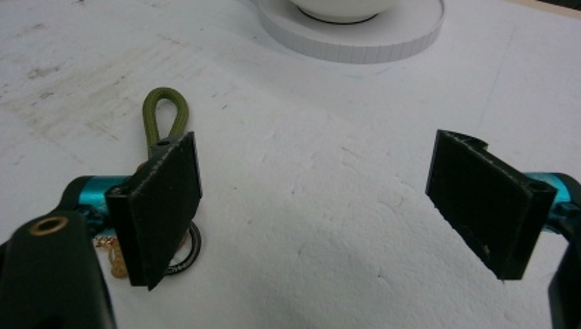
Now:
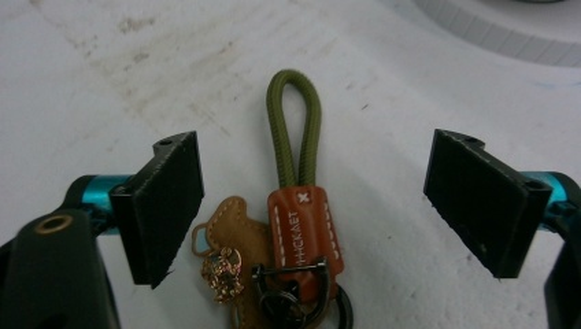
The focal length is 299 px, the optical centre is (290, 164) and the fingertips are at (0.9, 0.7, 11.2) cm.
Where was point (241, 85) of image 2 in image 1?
[130, 104]
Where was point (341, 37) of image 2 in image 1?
[211, 63]
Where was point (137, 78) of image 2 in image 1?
[43, 110]
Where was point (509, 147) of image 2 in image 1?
[327, 118]
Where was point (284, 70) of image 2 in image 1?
[157, 88]
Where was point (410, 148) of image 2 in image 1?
[256, 130]
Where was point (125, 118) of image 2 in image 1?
[30, 139]
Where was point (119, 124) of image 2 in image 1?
[25, 144]
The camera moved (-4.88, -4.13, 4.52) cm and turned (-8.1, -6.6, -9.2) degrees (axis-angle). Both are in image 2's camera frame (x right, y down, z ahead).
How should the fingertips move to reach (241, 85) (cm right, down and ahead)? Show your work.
In image 1: (130, 104)
Lens distortion: small
Corrected for the turn = (130, 104) rotated by (8.1, 6.6, 9.2) degrees = (181, 41)
Parallax in x = 181 - 241 = -60 px
Pixels from centre = 181 - 290 = -109 px
Depth = (focal length × move right - pixels from centre × move ahead) / parallax = (299 × (-4.88) - (-109) × 4.52) / (-60) = (-1459.12 - (-492.68)) / (-60) = -966.44 / (-60) = 16.1 cm
Right of the camera = (x - centre x) × depth / focal length = (241 - 290) × 16.1 / 299 = -2.6 cm
Down from the camera = (y - centre y) × depth / focal length = (85 - 164) × 16.1 / 299 = -4.3 cm
Offset = (right, down, depth) - fingertips = (-2.6, -4.3, 16.1) - (0.9, 0.7, 11.2) = (-3.5, -5.0, 4.9) cm
Would the fingertips close on that exact spot? no
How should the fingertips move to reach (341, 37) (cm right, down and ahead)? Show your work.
In image 1: (211, 63)
Lens distortion: small
Corrected for the turn = (211, 63) rotated by (8.1, 6.6, 9.2) degrees = (264, 7)
Parallax in x = 264 - 341 = -77 px
Pixels from centre = 264 - 290 = -26 px
Depth = (focal length × move right - pixels from centre × move ahead) / parallax = (299 × (-4.88) - (-26) × 4.52) / (-77) = (-1459.12 - (-117.52)) / (-77) = -1341.6 / (-77) = 17.4 cm
Right of the camera = (x - centre x) × depth / focal length = (341 - 290) × 17.4 / 299 = 3.0 cm
Down from the camera = (y - centre y) × depth / focal length = (37 - 164) × 17.4 / 299 = -7.4 cm
Offset = (right, down, depth) - fingertips = (3.0, -7.4, 17.4) - (0.9, 0.7, 11.2) = (2.1, -8.1, 6.2) cm
Would the fingertips close on that exact spot? no
